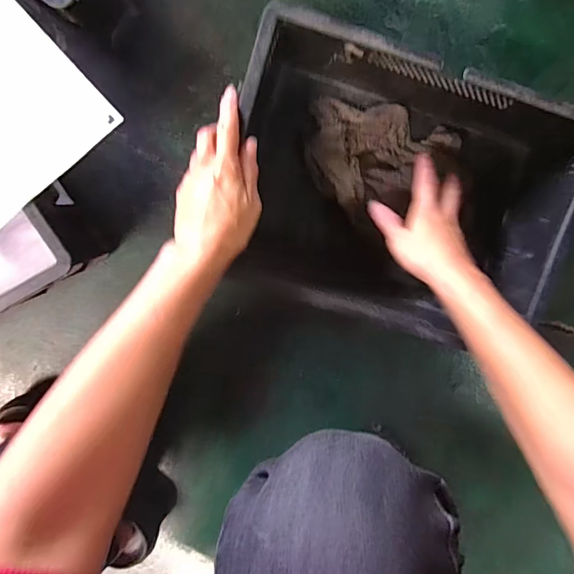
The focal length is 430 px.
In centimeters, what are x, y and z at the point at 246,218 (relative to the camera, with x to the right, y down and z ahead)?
(-3.4, -5.9, 36.7)

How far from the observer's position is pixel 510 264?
1.520 ft

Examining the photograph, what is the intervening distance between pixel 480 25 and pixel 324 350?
0.42 m

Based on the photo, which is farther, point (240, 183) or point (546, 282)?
point (546, 282)

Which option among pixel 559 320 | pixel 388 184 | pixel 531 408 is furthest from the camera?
pixel 559 320

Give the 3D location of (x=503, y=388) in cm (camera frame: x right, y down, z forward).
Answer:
(16.5, 7.7, 32.3)

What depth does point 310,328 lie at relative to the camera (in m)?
0.55

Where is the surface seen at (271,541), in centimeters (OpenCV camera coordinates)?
(-0.7, 12.1, 21.0)

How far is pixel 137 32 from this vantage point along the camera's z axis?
477 millimetres

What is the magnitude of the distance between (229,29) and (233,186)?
0.24m

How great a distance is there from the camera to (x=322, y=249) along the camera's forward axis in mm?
524

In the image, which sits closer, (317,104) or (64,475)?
(64,475)

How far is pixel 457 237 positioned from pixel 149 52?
391mm

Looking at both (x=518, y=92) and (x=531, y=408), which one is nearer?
(x=531, y=408)

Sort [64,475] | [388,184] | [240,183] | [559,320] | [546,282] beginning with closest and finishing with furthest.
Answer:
[64,475]
[240,183]
[546,282]
[388,184]
[559,320]

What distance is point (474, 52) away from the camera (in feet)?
1.59

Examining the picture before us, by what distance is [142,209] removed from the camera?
51.6cm

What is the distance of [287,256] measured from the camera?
0.53 metres

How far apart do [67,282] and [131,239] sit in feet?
0.31

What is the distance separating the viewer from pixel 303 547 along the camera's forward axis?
0.663ft

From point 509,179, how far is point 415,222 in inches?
6.91

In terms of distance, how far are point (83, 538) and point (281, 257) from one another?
35.7 centimetres

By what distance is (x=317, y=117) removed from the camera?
1.552 ft
